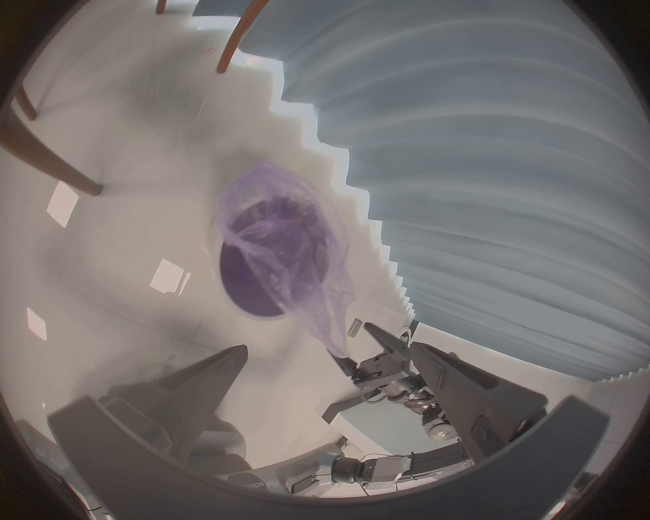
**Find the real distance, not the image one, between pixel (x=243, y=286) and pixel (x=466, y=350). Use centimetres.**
The straight-line distance between pixel (x=243, y=286) and pixel (x=466, y=350) is 238.7 cm.

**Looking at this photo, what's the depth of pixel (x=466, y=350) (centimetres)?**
The distance from the camera to pixel (x=466, y=350) is 152.6 cm.

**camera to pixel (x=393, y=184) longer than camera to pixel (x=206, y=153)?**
yes

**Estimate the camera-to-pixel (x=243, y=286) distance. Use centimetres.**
Looking through the camera, pixel (x=243, y=286) is about 26.6 cm away.

